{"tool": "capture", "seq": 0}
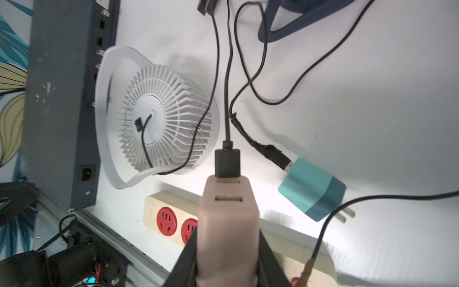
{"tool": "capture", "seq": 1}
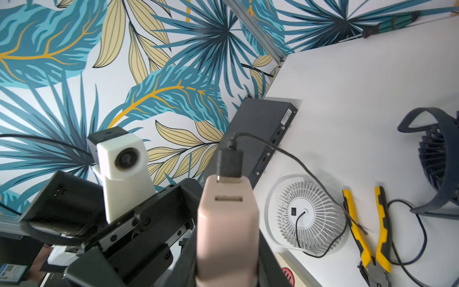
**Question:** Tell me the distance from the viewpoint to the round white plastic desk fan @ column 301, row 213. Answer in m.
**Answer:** 0.326

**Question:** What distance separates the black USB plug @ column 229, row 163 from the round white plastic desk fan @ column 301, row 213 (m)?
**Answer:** 0.309

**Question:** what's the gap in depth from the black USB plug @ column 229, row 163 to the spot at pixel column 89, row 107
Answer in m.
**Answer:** 0.444

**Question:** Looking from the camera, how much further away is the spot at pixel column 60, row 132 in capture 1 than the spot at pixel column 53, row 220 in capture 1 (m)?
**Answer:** 0.351

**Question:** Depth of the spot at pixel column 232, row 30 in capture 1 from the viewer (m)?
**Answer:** 0.670

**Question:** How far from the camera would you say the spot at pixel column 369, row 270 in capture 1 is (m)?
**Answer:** 0.259

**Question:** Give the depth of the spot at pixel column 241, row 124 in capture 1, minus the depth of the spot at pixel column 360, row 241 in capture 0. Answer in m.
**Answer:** 0.535

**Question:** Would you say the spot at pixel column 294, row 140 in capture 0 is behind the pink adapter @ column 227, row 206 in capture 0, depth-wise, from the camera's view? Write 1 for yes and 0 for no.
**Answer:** 1

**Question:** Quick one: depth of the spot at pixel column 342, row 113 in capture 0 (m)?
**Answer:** 0.163

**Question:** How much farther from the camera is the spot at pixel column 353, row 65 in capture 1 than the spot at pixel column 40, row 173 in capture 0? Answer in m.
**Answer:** 0.082

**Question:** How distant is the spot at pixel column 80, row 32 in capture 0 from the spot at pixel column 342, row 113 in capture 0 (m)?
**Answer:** 0.449

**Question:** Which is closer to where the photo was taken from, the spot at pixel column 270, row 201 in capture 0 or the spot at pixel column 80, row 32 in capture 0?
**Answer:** spot at pixel column 270, row 201 in capture 0

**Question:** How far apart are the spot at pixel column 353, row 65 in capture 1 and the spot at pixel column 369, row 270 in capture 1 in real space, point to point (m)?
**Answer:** 0.454

